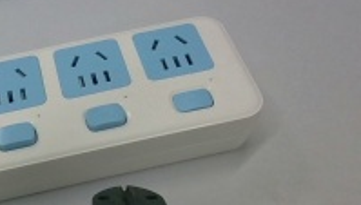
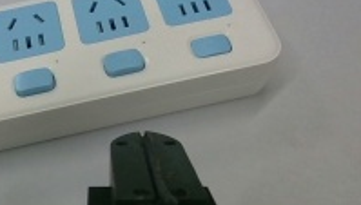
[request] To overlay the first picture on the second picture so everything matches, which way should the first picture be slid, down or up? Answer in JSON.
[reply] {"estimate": "up"}
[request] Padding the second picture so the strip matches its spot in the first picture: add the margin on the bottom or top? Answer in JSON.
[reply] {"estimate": "top"}
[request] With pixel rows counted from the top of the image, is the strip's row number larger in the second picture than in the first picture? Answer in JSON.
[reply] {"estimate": "no"}
